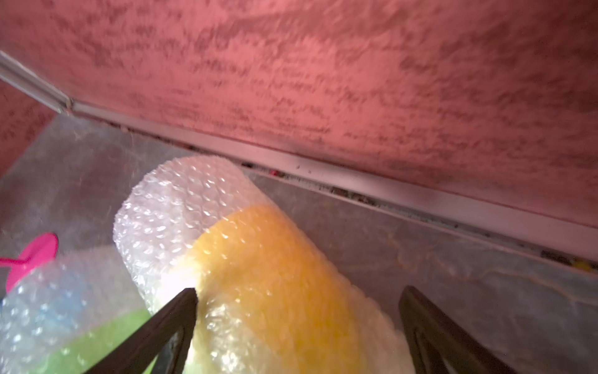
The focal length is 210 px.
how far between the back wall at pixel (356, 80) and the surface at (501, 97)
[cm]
6.2 cm

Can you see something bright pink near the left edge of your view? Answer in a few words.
Yes, there is.

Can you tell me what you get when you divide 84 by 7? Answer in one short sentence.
84 divided by 7 is 12.

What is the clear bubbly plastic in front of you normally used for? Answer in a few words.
Protecting items from damage

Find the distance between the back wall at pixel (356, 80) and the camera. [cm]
11.2 cm

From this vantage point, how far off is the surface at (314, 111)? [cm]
14.9 cm

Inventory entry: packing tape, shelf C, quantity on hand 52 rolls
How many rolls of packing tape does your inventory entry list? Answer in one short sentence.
The entry lists 52 rolls of packing tape.

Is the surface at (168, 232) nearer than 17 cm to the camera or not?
yes

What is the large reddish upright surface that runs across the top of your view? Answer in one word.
Wall

